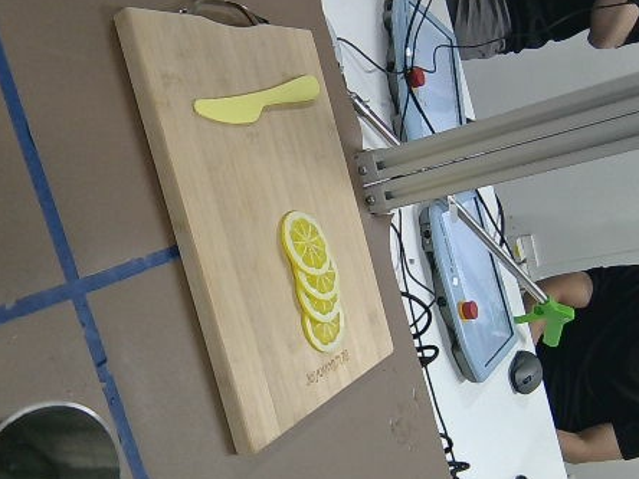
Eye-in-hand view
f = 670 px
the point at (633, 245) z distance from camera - 238.7cm
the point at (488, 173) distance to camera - 63.4cm
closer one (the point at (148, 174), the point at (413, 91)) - The point at (148, 174)
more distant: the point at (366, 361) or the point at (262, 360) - The point at (366, 361)
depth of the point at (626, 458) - 162.9cm
